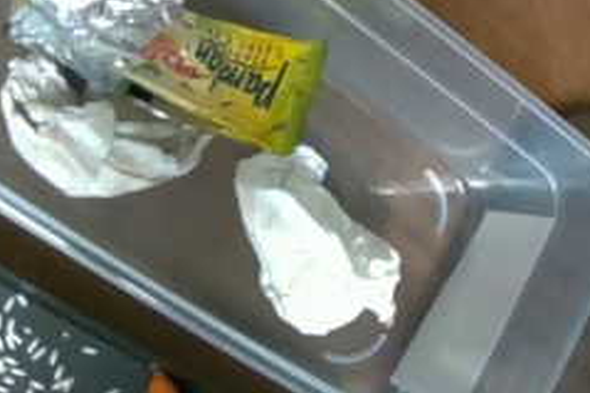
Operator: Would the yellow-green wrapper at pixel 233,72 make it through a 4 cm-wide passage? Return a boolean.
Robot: false
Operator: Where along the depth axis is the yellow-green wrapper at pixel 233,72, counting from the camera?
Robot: 32.2 cm, roughly.
